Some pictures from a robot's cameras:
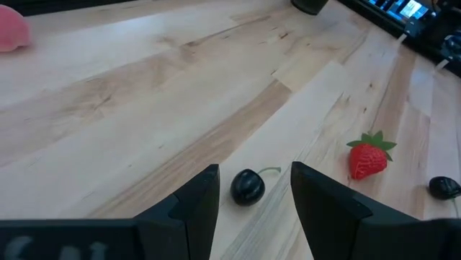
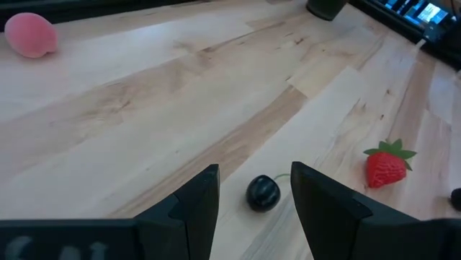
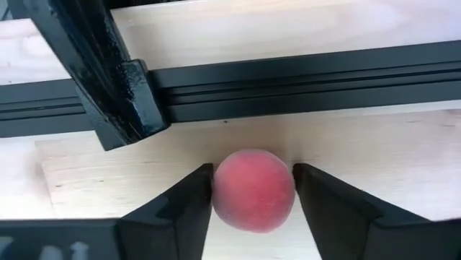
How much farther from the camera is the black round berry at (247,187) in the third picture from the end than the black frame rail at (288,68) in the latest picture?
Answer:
7.6 centimeters.
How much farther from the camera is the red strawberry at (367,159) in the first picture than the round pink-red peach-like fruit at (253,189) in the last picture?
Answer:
13.6 centimeters.
